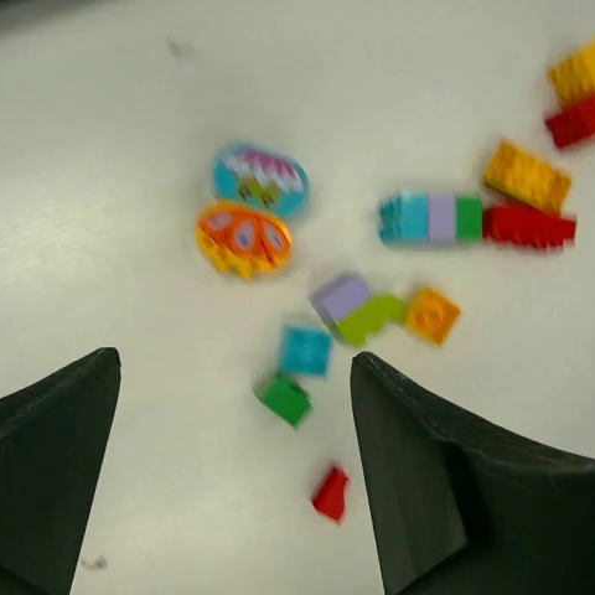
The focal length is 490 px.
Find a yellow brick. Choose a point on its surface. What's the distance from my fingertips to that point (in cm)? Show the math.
Where the fingertips would meet: pixel (231, 360), depth ≈ 14.9 cm
Yellow brick: pixel (517, 172), depth ≈ 34.2 cm
Forward = object depth − fingertip depth = 34.2 − 14.9 = 19.3 cm
Right of the fingertips ≈ 19.7 cm
Down from the fingertips ≈ -11.1 cm
Distance = √(forward² + right² + down²) = √(19.3² + 19.7² + (-11.1)²) = 29.7 cm
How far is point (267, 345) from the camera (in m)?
0.340
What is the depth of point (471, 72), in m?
0.358
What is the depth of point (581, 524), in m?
0.050
